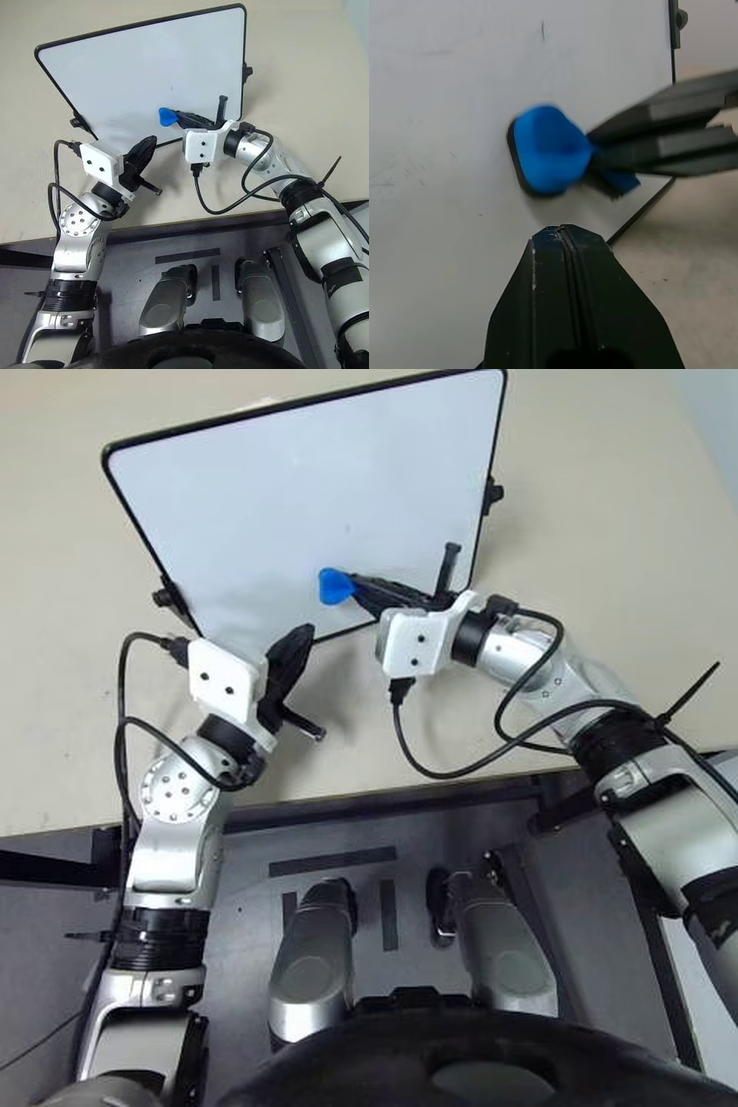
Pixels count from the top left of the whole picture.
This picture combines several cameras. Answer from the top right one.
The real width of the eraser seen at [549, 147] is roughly 29 mm.
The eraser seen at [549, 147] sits 141 mm from the camera.
